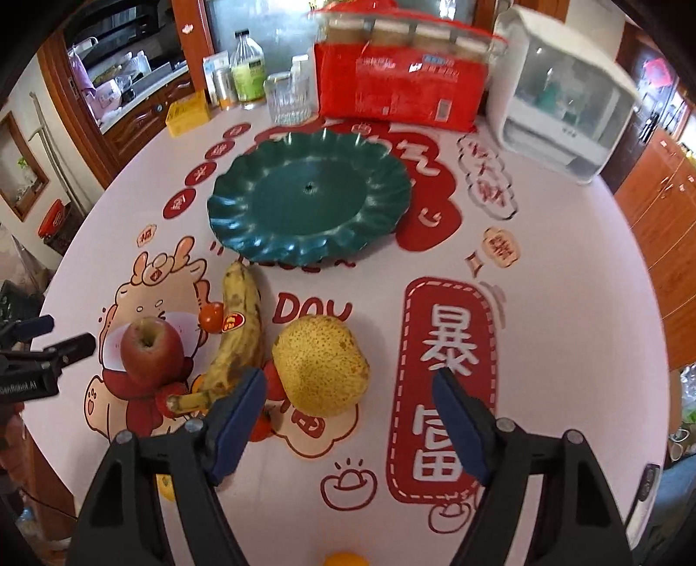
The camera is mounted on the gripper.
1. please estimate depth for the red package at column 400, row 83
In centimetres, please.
31 centimetres
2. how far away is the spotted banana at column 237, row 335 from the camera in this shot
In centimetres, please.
18 centimetres
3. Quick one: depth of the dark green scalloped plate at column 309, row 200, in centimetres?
29 centimetres
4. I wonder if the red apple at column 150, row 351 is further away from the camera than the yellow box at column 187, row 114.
No
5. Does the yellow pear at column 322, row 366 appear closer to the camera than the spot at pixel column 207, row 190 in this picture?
Yes
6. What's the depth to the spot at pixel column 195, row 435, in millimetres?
65 millimetres
